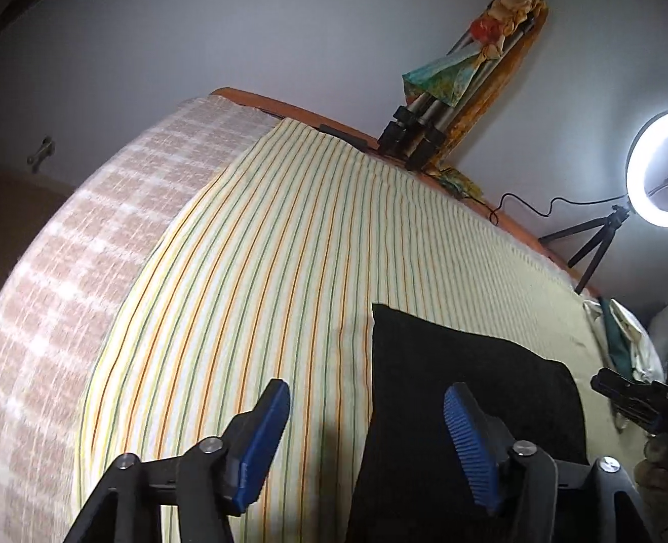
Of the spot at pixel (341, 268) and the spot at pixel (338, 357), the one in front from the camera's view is the spot at pixel (338, 357).
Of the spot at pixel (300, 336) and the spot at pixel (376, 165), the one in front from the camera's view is the spot at pixel (300, 336).
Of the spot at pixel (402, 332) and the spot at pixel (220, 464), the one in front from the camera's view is the spot at pixel (220, 464).
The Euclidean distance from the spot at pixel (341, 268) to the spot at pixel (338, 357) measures 7.2 centimeters.
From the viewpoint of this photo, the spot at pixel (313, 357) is 17.8 centimeters away.
